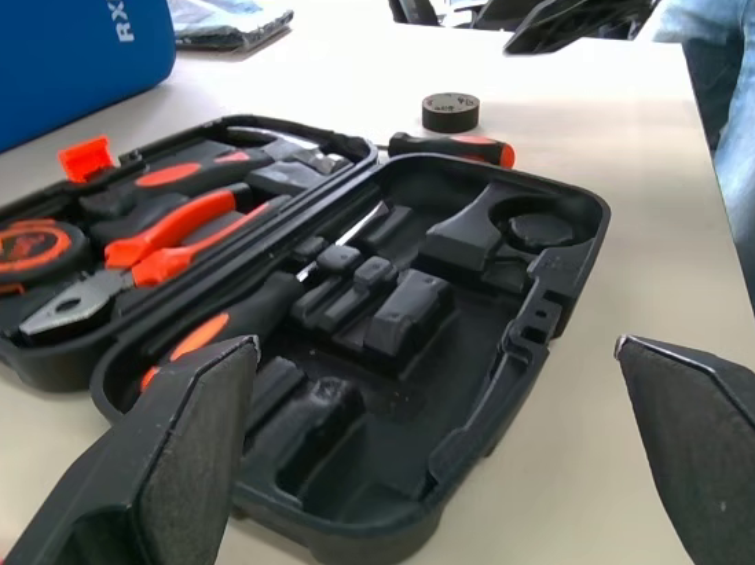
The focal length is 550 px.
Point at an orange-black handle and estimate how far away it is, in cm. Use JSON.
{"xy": [473, 147], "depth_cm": 36.0}
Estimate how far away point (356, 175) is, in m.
0.315
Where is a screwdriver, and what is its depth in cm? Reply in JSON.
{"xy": [256, 315], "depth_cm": 22.4}
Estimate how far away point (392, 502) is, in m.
0.165
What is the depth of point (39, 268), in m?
0.243
